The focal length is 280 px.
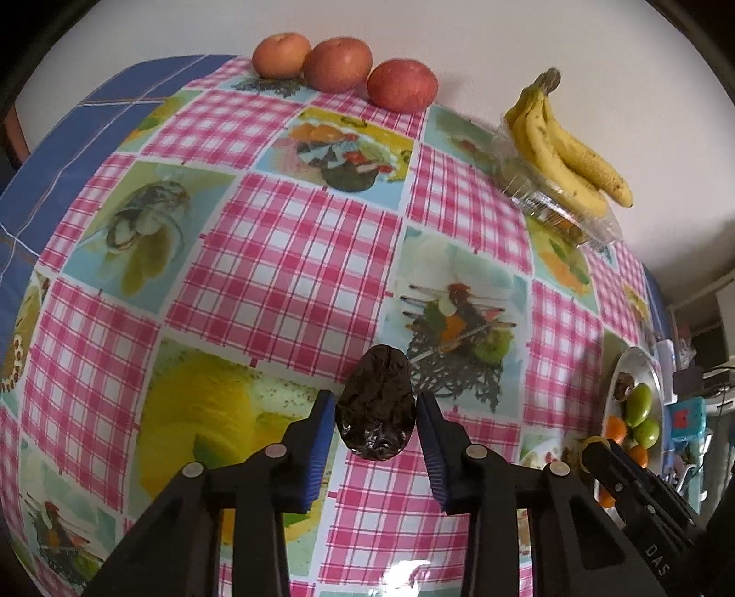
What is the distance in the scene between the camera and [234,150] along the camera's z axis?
0.590ft

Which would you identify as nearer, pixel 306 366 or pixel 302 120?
pixel 306 366

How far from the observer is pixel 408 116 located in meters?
0.268

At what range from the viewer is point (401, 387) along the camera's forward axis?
129mm

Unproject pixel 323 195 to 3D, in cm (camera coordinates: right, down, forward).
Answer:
(-3.5, -9.2, 18.8)

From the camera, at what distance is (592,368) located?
0.222 metres

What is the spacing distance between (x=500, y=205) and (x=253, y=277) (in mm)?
240

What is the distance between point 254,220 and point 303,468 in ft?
0.521

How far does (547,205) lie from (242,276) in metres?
0.294

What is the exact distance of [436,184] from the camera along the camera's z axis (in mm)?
225

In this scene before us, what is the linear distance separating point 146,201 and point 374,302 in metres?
0.193

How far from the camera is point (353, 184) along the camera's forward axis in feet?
0.651

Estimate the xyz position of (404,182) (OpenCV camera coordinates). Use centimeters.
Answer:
(2.7, -11.7, 21.5)

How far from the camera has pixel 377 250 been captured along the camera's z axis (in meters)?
0.188

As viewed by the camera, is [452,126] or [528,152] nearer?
[528,152]

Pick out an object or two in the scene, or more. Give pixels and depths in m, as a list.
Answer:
- glossy tablecloth (275, 276): 0.163 m

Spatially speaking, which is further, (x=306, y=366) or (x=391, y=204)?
(x=391, y=204)

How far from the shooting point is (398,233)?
195mm
